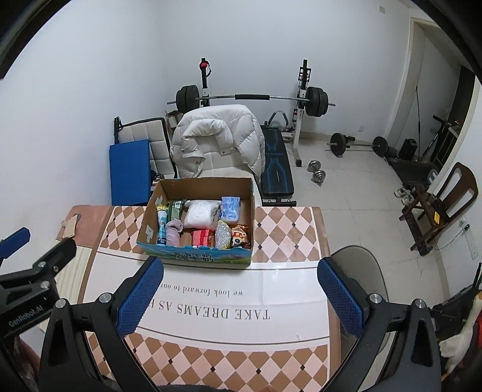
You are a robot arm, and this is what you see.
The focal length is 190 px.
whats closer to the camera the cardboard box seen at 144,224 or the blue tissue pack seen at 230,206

cardboard box

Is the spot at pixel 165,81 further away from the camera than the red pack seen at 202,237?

yes

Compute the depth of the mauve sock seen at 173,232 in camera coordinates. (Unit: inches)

21.7

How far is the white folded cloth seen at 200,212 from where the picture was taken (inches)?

23.3

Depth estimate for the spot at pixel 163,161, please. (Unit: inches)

46.9

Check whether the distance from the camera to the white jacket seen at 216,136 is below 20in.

no

